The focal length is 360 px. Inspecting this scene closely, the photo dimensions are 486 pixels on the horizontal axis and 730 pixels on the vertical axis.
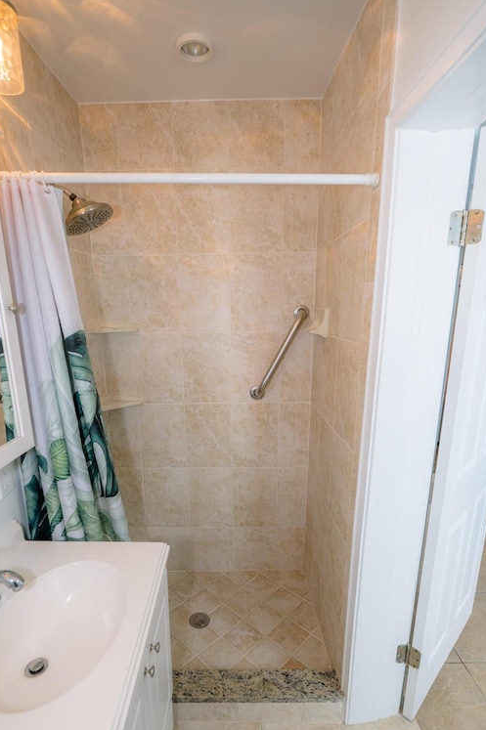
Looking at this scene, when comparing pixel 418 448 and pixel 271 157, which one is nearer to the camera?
pixel 418 448

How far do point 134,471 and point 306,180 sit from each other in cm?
163

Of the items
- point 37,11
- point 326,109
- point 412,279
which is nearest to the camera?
point 412,279

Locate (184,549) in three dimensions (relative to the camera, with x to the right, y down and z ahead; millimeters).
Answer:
(-348, 1102, 2009)

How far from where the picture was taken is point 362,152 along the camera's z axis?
4.18 feet

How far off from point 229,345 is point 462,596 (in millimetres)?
1537

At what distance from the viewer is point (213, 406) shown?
1.95 metres

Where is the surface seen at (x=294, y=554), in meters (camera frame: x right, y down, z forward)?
(0.31, 1.14, 2.05)

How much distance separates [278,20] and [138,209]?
88cm

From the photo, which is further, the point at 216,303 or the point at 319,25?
the point at 216,303

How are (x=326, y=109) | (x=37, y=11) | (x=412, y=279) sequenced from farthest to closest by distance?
1. (x=326, y=109)
2. (x=37, y=11)
3. (x=412, y=279)

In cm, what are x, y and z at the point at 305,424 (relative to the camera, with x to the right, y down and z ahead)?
(34, 34, 197)

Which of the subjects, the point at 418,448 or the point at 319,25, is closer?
the point at 418,448

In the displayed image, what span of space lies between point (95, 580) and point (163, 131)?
191 centimetres

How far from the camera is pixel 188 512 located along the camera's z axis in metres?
2.00

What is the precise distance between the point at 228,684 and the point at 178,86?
97.6 inches

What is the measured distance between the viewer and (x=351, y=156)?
1.38 metres

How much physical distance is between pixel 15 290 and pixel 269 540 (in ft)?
5.85

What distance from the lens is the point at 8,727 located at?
0.54m

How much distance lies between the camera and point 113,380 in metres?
1.92

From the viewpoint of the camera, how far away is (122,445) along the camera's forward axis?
194cm

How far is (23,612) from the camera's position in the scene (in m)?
0.83

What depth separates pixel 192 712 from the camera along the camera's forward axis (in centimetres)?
122
